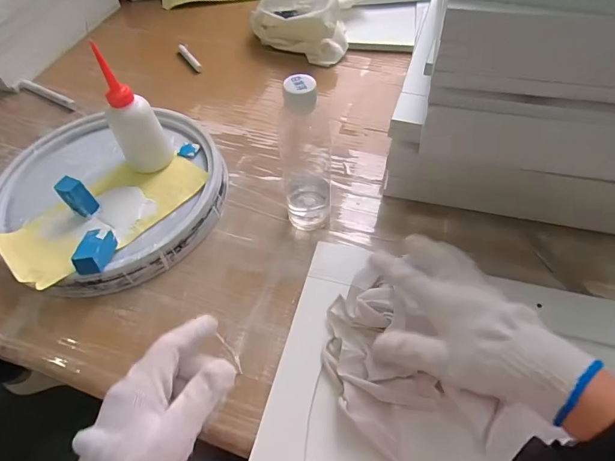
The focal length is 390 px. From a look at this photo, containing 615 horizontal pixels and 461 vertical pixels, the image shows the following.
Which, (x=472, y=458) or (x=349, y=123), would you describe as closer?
(x=472, y=458)

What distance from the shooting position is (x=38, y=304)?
44.1 centimetres

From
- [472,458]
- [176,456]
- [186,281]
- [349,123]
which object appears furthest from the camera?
[349,123]

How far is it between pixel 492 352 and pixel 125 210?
1.440 ft

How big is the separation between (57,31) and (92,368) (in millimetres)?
688

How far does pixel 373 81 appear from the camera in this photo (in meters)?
0.657

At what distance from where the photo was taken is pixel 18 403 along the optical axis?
1.027 metres

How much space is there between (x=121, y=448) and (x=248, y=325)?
0.192 meters

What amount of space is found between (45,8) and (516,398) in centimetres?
95.2

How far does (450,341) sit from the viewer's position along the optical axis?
0.942 ft

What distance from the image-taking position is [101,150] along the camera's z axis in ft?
1.875

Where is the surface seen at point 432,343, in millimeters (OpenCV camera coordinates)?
(95, 85, 292)

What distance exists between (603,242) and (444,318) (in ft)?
0.979

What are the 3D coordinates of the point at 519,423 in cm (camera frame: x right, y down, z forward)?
(18.2, 16.6, 33.1)

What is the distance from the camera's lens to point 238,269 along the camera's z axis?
45.4cm

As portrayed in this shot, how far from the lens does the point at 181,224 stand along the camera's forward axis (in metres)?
0.462

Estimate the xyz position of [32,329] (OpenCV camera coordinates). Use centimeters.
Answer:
(-30.5, 11.0, 42.8)

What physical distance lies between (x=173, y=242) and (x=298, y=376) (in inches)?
8.22

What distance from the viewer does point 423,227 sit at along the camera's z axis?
1.595ft

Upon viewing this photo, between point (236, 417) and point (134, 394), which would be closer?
point (134, 394)

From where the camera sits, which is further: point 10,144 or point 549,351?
point 10,144

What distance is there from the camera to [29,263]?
0.434 m

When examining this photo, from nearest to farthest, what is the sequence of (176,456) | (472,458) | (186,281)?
(176,456)
(472,458)
(186,281)
